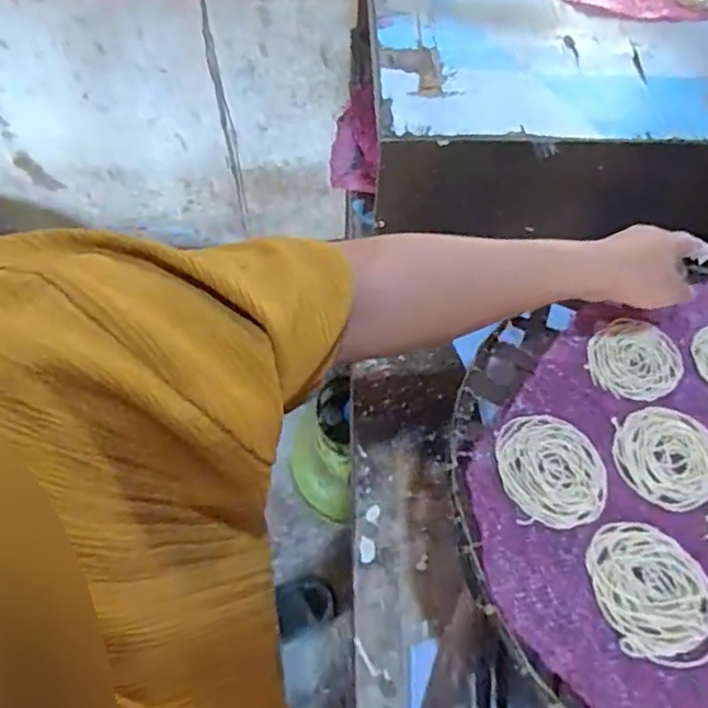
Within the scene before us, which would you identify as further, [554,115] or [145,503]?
[554,115]

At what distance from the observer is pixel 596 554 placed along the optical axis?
443 millimetres

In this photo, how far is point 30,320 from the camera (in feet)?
0.72

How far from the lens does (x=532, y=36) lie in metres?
0.71

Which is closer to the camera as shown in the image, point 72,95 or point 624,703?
point 624,703

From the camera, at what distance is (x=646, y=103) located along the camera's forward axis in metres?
0.65

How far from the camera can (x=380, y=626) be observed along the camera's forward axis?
2.018 feet

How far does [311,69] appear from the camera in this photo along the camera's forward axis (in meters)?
1.28

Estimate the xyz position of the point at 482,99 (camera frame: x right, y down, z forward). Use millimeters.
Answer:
(135, -269, 637)

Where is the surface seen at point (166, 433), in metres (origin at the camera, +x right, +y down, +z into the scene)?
(-0.074, 0.028, 0.264)

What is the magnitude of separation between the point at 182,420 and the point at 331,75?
1.20m

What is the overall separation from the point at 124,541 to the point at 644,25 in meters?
0.80

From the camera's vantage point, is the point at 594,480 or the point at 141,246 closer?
the point at 141,246

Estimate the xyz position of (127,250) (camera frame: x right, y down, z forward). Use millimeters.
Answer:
(-97, -46, 274)

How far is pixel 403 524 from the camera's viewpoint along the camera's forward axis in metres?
0.67

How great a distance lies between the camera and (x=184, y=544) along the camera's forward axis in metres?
0.32

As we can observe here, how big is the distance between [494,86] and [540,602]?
1.616ft

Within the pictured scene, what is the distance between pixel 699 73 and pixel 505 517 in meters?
0.56

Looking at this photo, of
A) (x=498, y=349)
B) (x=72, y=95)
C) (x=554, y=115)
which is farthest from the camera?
(x=72, y=95)

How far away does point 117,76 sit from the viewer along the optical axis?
1281mm

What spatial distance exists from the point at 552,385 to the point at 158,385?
339 millimetres

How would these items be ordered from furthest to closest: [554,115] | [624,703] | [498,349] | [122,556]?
[554,115]
[498,349]
[624,703]
[122,556]

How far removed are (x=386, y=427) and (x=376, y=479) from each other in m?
0.06
